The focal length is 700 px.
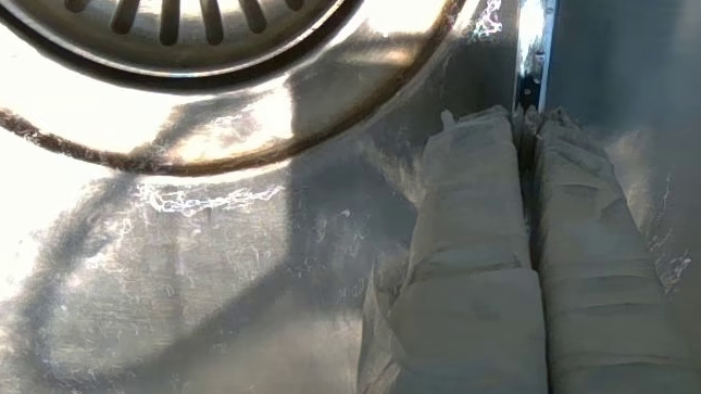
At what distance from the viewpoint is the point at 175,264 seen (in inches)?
6.25

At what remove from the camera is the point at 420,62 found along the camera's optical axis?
0.138 m

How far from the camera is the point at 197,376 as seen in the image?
0.557 ft

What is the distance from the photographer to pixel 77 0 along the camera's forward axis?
0.142 meters

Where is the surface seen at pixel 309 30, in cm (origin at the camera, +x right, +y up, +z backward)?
(-0.8, 3.3, -13.9)

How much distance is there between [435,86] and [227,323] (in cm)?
7.1

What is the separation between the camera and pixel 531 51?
0.131m

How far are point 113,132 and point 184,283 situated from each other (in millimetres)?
36

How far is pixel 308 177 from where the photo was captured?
5.88 inches

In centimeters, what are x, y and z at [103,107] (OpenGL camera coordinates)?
(-4.8, 1.8, -14.7)

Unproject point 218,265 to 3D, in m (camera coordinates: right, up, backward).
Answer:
(-0.028, -0.015, -0.158)

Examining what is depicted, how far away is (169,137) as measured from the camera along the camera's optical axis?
148 millimetres

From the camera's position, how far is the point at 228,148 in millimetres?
148

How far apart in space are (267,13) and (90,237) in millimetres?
61

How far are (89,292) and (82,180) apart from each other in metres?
0.026

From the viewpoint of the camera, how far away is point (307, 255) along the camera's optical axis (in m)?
0.156

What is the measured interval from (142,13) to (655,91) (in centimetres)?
10.3

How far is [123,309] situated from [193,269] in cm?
1.9
